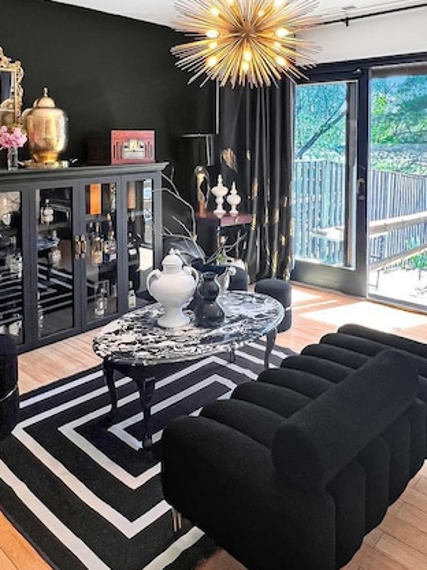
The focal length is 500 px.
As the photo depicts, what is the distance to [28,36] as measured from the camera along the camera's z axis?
360cm

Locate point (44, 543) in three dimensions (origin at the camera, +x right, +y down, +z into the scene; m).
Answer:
(-0.64, 0.95, 2.05)

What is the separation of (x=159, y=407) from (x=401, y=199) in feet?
10.1

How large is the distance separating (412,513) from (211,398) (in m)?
1.21

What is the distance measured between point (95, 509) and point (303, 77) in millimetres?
3827

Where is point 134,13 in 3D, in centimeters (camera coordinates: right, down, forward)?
(-68, -234, 404)

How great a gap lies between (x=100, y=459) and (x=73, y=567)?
1.96ft

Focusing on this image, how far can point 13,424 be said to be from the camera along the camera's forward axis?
2.74 meters

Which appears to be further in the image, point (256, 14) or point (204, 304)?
point (204, 304)

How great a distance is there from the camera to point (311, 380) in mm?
2240

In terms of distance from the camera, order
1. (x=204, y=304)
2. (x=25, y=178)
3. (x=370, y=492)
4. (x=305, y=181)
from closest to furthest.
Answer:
(x=370, y=492) → (x=204, y=304) → (x=25, y=178) → (x=305, y=181)

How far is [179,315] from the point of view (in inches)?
109

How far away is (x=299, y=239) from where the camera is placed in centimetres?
526

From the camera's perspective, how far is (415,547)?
206 cm

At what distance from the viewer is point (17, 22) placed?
3515 millimetres

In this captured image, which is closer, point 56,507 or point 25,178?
point 56,507

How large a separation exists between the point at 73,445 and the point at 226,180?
3.28m

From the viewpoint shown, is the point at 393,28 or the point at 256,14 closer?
the point at 256,14

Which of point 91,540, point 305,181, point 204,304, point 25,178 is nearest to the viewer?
point 91,540

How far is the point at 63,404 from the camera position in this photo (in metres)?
2.97

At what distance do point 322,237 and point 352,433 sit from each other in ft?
12.1

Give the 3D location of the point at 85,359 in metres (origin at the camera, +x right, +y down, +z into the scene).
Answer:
(-0.87, 0.48, 3.54)

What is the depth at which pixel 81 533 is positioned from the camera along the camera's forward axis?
2.09 m
